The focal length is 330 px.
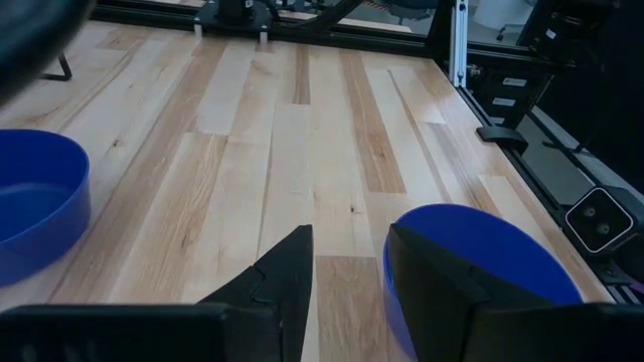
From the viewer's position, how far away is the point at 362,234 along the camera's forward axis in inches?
10.73

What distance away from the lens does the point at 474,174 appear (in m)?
0.354

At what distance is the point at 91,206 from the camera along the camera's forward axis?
24.6 centimetres

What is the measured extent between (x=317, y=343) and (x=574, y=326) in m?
0.187

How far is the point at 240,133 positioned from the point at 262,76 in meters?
0.146

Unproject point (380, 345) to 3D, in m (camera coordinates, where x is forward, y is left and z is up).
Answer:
(0.207, -0.036, -0.103)

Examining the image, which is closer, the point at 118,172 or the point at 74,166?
the point at 74,166

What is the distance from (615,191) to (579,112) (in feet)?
8.443

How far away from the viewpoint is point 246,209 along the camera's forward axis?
276mm

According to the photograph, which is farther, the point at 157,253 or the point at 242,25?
the point at 242,25

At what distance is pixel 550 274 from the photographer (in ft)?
0.698

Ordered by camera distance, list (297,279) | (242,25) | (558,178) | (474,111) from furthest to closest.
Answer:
1. (558,178)
2. (242,25)
3. (474,111)
4. (297,279)

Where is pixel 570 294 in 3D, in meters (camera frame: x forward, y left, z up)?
(0.200, -0.152, -0.068)

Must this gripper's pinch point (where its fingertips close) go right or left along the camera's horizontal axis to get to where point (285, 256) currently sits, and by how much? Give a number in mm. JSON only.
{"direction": "left", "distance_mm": 20}

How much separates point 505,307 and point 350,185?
261mm

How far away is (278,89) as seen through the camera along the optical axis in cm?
44.0

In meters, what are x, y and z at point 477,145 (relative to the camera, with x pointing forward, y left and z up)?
(0.399, -0.188, 0.048)

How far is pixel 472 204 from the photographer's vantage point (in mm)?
317

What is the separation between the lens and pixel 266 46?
549 millimetres

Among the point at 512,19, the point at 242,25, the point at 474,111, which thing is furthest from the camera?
the point at 512,19

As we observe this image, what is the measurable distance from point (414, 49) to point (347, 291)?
514mm

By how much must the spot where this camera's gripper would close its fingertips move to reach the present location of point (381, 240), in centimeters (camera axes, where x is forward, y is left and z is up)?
(16.1, -3.7, -2.8)

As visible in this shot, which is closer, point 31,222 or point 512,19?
point 31,222

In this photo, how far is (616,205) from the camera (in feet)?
0.838

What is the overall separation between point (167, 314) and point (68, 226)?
0.232m

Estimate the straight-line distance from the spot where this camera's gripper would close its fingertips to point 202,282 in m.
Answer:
0.154

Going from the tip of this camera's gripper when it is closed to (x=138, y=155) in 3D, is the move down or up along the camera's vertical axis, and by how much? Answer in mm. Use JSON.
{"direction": "up", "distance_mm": 47}
